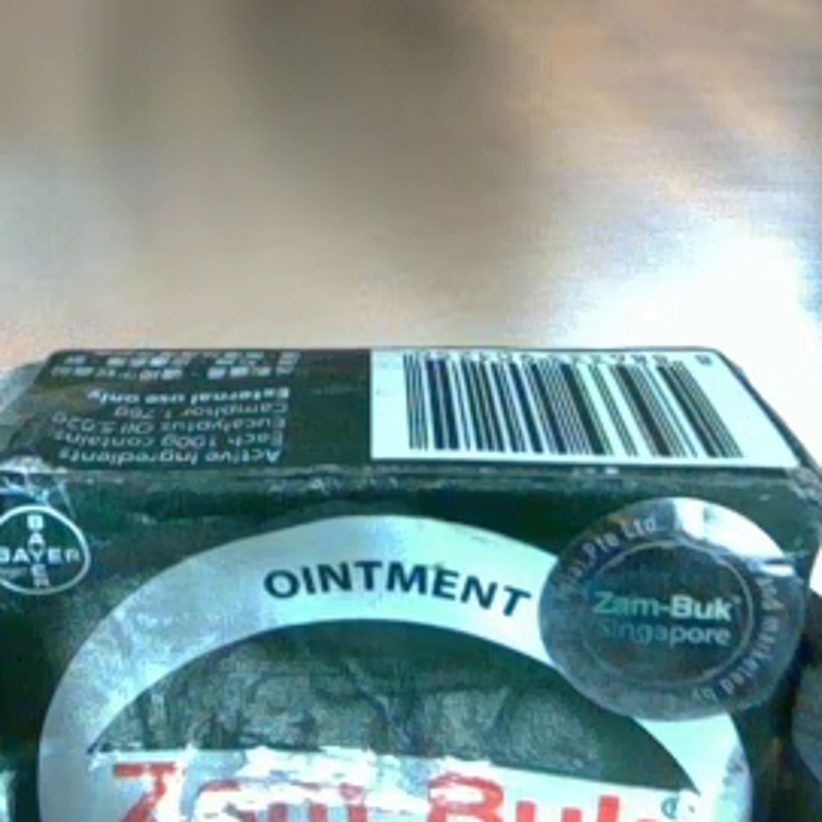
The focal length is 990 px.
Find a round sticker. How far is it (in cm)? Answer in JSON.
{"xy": [671, 602], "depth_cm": 6.7}
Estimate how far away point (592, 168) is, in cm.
14.4
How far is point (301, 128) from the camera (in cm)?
19.5
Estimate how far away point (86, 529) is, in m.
0.067
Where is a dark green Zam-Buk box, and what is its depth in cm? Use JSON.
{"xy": [389, 586], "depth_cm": 6.7}
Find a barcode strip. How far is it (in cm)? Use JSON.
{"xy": [611, 404], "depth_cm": 7.3}
